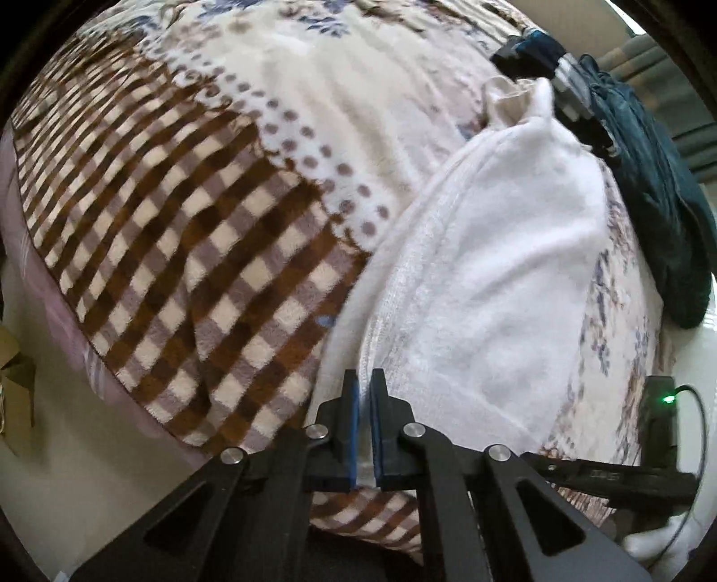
Estimate the camera's range to the spot at (x=447, y=194). ~15.2 cm.
Compute the depth of the spot at (x=146, y=305) in camera coordinates. ~12.6 cm.
Find the distance between the spot at (x=451, y=188) and the camera. ~15.4 cm.
How far is the spot at (x=219, y=139) from the spot at (x=447, y=194)? ~15.4 cm.
